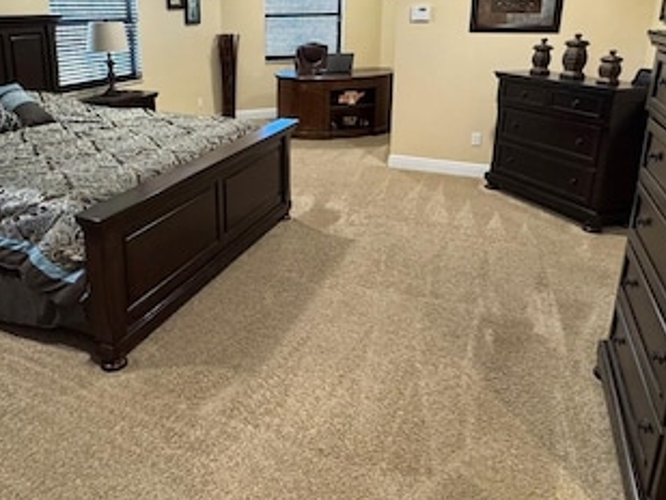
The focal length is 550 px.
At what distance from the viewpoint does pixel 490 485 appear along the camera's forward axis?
1989 mm

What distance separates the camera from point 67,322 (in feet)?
7.85

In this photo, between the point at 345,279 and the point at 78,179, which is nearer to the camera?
the point at 78,179

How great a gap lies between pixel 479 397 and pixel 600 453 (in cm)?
42

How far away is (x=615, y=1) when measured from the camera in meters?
4.37

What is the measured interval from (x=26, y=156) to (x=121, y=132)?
0.65 m

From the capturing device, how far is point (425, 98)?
5.07m

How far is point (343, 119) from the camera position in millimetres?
6415

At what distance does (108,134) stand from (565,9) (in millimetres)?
3724

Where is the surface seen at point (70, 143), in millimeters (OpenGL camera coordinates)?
(-1601, 651, -3089)

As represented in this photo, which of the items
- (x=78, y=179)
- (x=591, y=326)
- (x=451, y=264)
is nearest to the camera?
(x=78, y=179)

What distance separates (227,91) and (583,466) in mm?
5831

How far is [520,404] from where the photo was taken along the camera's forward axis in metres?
2.36

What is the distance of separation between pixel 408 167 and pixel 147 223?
3.39 metres

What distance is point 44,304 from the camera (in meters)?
2.37

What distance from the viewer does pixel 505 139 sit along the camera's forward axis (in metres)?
4.55

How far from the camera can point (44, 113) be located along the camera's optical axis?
3527mm

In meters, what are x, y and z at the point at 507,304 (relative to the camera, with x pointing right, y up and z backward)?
(0.87, -0.24, -3.05)

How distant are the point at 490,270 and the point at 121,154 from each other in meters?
2.22

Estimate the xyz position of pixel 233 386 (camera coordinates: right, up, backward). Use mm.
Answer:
(-422, -530, -2310)

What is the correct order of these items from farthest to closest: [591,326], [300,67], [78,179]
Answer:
1. [300,67]
2. [591,326]
3. [78,179]

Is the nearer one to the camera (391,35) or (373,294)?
(373,294)

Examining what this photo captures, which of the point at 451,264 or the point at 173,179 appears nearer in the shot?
the point at 173,179
